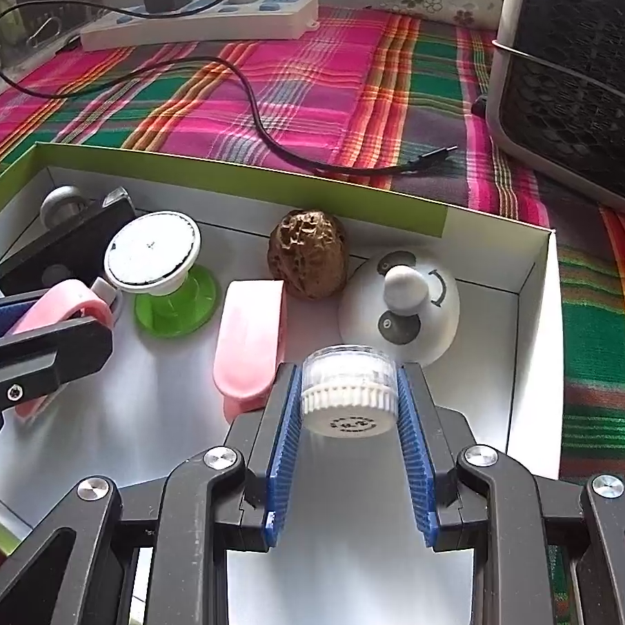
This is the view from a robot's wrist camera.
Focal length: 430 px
**need width of the walnut @ <307, 250>**
2.7 cm.

**Please give distance of the small heater @ <617, 47> from the walnut @ <307, 250>.**
15.7 cm.

**What's the camera's distance to the walnut @ <307, 250>?**
13.3 cm.

